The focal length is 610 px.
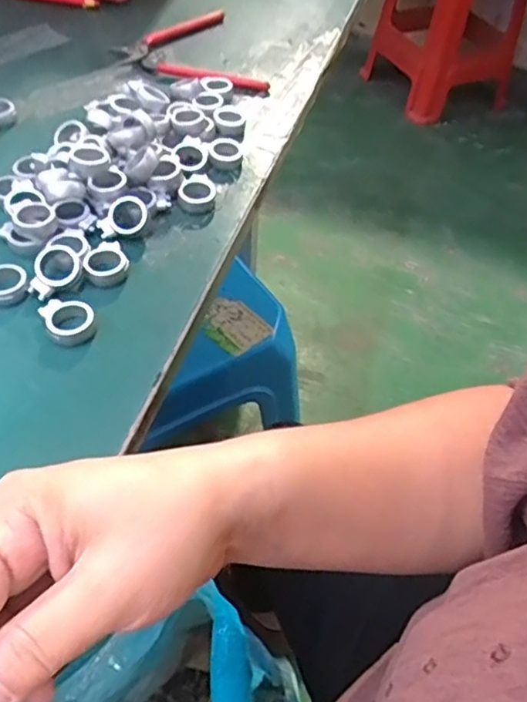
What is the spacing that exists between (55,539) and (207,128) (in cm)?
35.5

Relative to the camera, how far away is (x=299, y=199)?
1.532m

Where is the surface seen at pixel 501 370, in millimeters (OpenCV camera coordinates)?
(509, 41, 1283)

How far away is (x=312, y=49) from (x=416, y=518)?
461 mm

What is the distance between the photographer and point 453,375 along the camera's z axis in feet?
4.177

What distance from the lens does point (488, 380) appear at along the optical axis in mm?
1284

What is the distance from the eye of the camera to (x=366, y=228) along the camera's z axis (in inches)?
61.09

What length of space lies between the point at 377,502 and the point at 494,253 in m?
1.416

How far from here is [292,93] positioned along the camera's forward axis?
0.516 metres

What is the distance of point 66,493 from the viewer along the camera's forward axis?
0.635ft

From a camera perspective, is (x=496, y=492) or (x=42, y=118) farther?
(x=42, y=118)

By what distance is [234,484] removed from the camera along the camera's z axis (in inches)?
8.61

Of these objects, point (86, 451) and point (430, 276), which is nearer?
point (86, 451)

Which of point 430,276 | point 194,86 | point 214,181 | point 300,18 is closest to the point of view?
point 214,181

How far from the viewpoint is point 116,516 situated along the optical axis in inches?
7.59

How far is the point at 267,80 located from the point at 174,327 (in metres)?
0.285

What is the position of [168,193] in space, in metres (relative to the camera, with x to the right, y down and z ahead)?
(-0.064, -0.108, 0.414)

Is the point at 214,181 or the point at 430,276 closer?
the point at 214,181

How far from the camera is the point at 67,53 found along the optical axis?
550mm

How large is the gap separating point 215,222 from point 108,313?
0.339 ft

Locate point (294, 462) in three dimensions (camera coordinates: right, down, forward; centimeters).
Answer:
(1.2, 4.4, 24.1)

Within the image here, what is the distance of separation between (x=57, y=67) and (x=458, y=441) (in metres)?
0.470

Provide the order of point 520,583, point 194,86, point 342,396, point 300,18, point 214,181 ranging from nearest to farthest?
point 520,583
point 214,181
point 194,86
point 300,18
point 342,396
